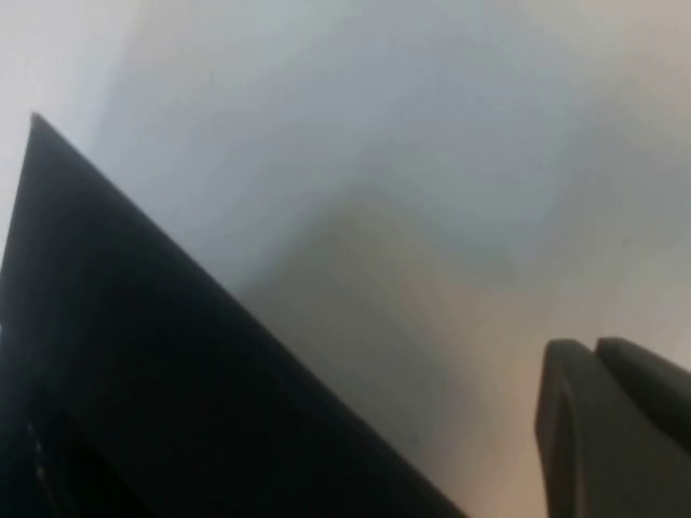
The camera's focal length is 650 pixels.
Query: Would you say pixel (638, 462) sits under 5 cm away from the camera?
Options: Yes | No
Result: No
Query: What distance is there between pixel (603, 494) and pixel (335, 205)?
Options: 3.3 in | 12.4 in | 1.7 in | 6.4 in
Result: 6.4 in
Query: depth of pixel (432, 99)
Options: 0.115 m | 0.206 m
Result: 0.206 m
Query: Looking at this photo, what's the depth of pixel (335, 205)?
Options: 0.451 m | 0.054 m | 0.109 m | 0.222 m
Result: 0.222 m
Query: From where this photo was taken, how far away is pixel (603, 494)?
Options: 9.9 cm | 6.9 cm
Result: 6.9 cm
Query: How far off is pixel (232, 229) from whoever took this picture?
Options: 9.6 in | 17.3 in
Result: 9.6 in
